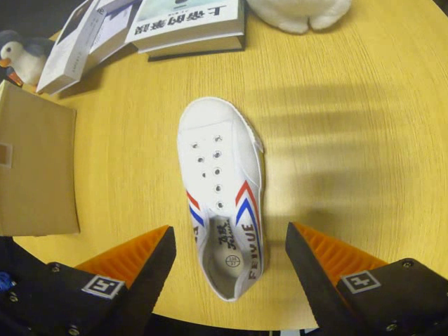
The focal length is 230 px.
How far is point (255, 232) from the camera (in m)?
0.203
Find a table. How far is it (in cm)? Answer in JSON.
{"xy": [377, 143], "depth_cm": 23.0}
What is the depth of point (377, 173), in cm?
22.2
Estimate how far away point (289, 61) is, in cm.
28.4
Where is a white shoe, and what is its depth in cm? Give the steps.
Location: (221, 185)
Edge pixels: (187, 204), (263, 192)
Apparent size = √((263 - 187)² + (204 - 192)²) = 77 px
Real size ≈ 7.8 cm
Distance from the camera = focal length · real size / apparent size = 230 · 7.8 / 77 = 23.3 cm
